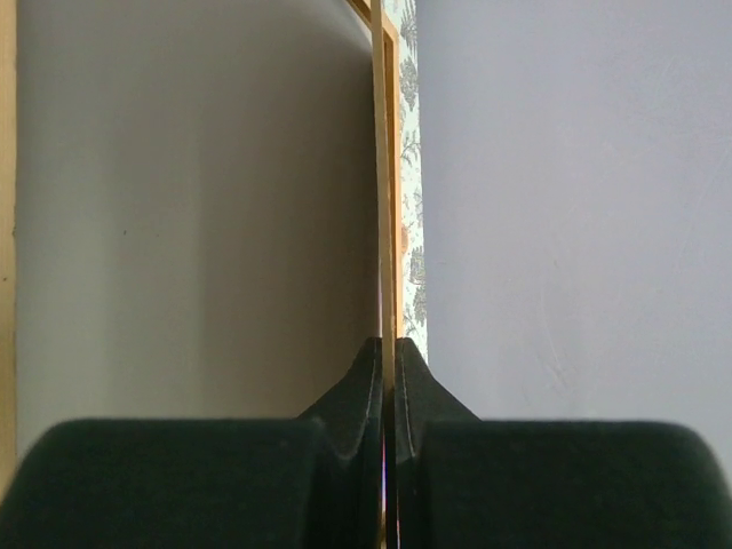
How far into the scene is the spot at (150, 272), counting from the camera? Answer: Around 20 centimeters.
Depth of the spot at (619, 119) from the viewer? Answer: Around 54 centimeters.
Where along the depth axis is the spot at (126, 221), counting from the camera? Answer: Around 19 centimeters.
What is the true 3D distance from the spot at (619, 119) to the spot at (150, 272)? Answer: Around 53 centimeters.
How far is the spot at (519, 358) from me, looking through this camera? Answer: Around 60 centimeters.
